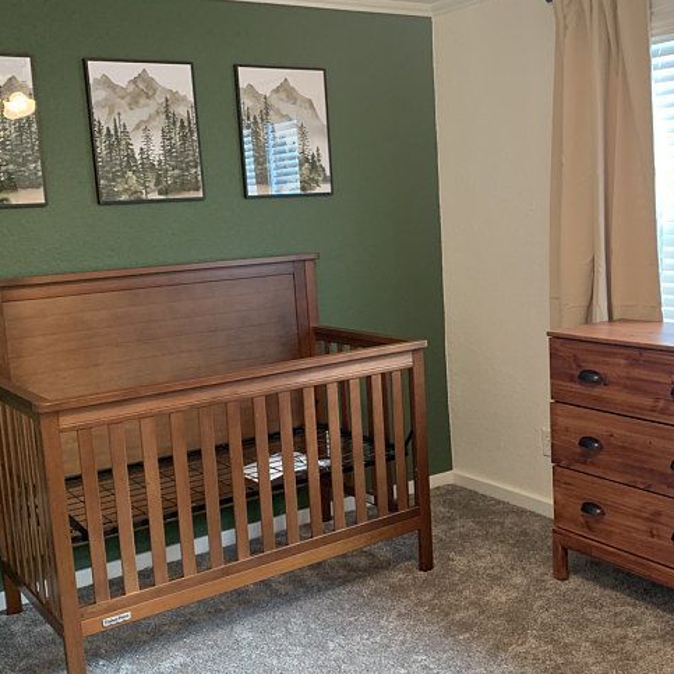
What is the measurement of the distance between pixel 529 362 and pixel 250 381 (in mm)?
1435

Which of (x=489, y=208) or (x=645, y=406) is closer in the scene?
(x=645, y=406)

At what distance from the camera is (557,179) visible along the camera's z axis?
3.30m

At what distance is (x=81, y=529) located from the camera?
283 cm

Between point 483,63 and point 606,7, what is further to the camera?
point 483,63

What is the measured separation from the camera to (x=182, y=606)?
2939 millimetres

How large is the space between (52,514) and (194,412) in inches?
39.7

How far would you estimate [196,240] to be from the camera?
350 cm

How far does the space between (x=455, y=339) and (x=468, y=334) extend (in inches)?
3.5

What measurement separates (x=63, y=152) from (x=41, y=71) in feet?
0.91

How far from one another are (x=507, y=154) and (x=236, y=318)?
1.30 meters

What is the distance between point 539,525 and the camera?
12.0 ft

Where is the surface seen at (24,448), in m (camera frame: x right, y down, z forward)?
(-0.92, 0.33, 2.69)

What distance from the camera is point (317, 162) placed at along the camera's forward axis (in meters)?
3.75

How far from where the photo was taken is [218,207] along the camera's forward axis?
3.54 meters

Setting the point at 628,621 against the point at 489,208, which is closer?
the point at 628,621

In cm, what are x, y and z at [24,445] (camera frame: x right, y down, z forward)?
(-92, 32, 269)

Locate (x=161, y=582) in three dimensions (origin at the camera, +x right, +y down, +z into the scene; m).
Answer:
(-0.53, 0.74, 2.72)

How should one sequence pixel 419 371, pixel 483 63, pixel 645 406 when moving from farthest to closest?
pixel 483 63, pixel 419 371, pixel 645 406

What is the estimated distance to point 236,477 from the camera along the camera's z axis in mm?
2858

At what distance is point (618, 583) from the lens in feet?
9.93

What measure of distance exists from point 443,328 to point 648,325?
130 centimetres

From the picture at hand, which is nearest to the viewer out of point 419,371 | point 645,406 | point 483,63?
point 645,406
